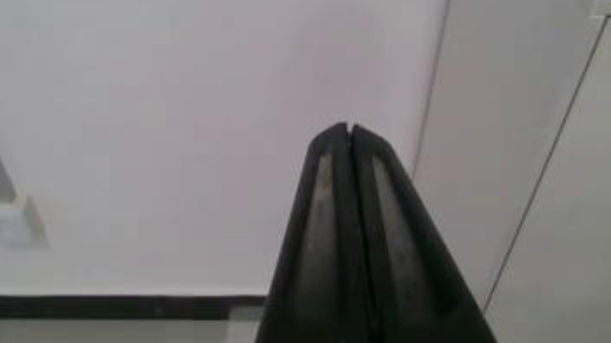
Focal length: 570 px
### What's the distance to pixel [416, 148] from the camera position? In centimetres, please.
80.6 cm.

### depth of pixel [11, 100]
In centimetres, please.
72.9 cm.

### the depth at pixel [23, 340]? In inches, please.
40.1 in.

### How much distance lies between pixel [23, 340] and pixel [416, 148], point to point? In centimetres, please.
77.9 cm.

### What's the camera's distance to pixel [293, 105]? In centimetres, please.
75.0 cm.

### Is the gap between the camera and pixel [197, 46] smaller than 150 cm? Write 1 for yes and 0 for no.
1

